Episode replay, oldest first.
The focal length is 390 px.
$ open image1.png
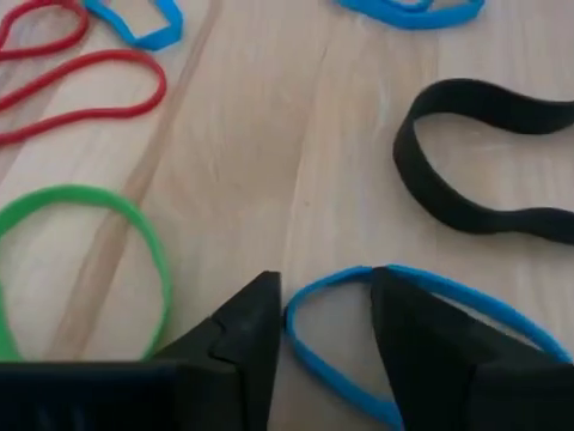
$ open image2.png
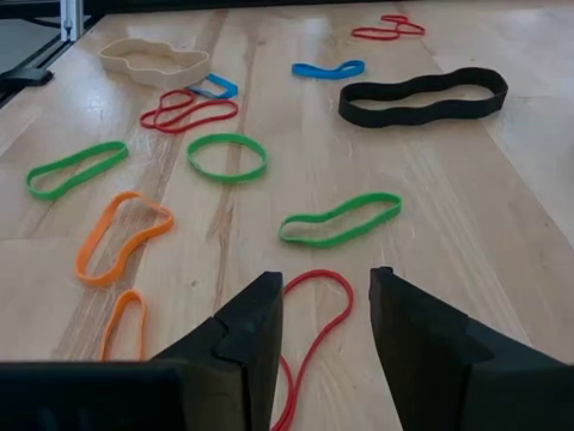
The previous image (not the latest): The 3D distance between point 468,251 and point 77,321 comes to 4 inches.
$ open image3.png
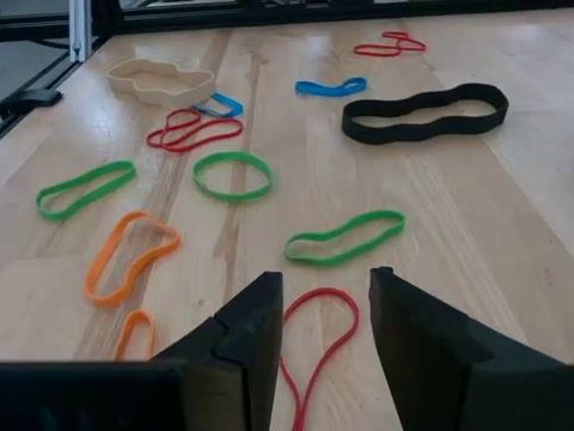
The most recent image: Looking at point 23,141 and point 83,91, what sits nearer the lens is point 23,141.
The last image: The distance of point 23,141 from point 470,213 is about 15 inches.
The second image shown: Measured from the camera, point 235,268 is 8 inches away.
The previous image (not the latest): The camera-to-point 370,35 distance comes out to 18 inches.
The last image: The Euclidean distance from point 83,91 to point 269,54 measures 9 inches.
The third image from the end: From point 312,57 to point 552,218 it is 4 inches.
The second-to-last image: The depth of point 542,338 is 7 inches.
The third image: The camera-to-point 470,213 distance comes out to 10 inches.
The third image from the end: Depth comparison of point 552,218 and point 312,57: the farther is point 312,57.
